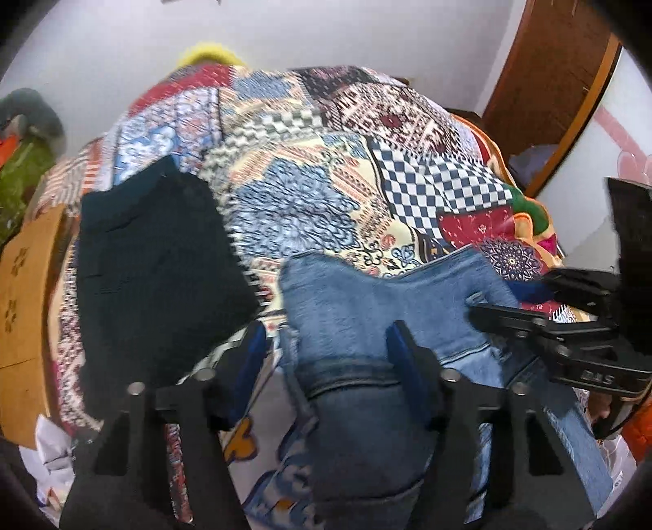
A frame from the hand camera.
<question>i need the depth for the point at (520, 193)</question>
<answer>12.8 inches</answer>
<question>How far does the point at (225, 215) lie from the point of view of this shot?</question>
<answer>8.7 inches</answer>
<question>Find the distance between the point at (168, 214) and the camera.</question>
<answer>8.4 inches</answer>
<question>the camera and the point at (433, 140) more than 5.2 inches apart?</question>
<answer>yep</answer>
